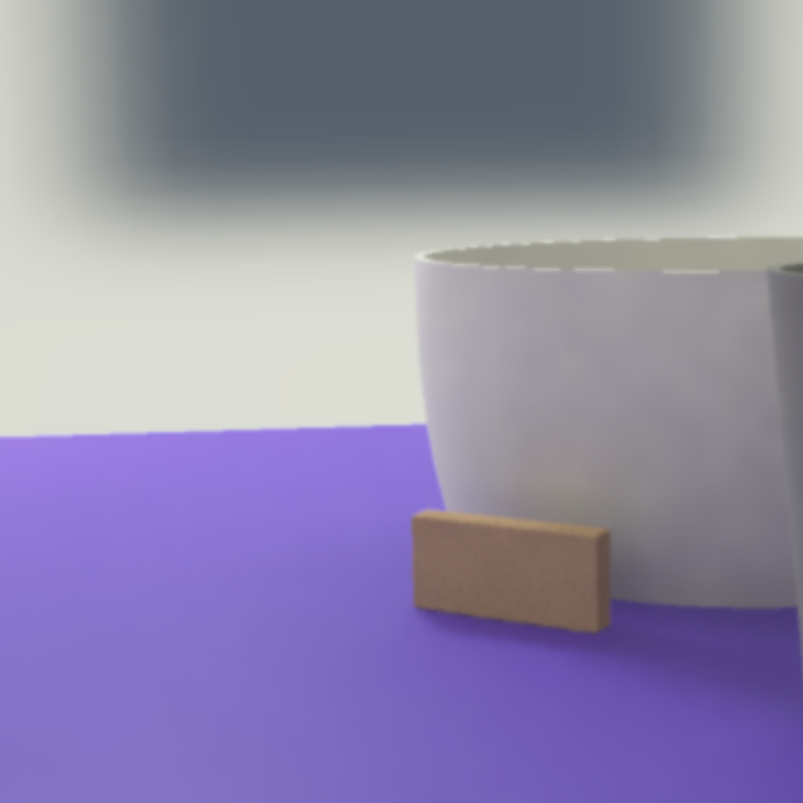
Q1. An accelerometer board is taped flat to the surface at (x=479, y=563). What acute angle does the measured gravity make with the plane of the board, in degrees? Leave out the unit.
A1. 0

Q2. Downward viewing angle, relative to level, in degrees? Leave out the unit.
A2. 8

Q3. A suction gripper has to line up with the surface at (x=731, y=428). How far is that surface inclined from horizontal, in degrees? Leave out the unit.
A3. 84

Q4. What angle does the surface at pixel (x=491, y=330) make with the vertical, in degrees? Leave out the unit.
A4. 2

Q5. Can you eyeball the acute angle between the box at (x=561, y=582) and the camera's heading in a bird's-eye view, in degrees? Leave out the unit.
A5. 57

